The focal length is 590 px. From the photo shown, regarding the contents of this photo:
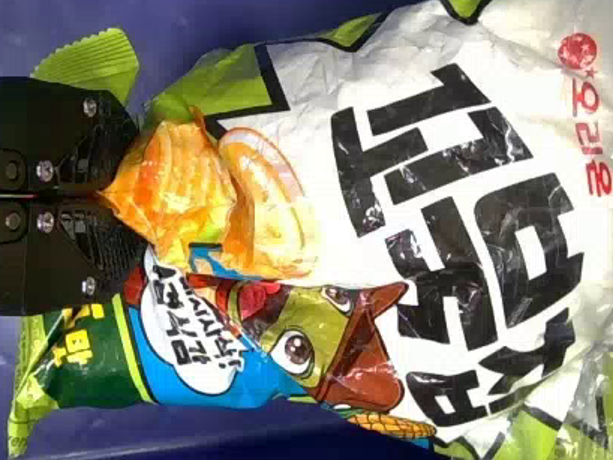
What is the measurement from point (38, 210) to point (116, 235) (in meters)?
0.021

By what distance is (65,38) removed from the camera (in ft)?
0.823

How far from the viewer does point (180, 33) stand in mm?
249

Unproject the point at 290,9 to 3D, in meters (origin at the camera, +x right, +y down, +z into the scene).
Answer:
(-0.007, -0.094, 0.246)

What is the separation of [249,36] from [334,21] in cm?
3.7

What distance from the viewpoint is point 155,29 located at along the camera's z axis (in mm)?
249

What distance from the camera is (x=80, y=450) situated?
29.3 centimetres

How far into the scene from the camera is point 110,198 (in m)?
0.129

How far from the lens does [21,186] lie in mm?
114

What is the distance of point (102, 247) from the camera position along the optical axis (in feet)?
0.433

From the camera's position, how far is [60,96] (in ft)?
0.387

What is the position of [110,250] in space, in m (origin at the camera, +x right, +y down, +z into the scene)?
(-0.043, 0.004, 0.134)

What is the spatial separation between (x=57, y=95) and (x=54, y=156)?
12 mm
